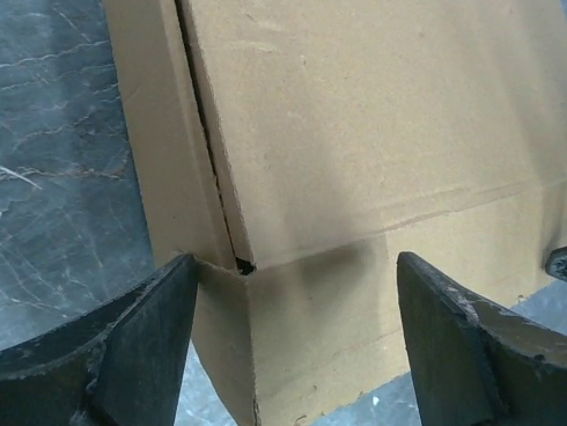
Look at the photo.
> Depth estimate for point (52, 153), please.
18.2 centimeters.
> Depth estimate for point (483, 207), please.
19.0 centimeters.
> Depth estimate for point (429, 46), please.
18.9 centimeters.
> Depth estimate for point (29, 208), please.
17.8 centimeters.
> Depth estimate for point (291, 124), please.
14.4 centimeters.
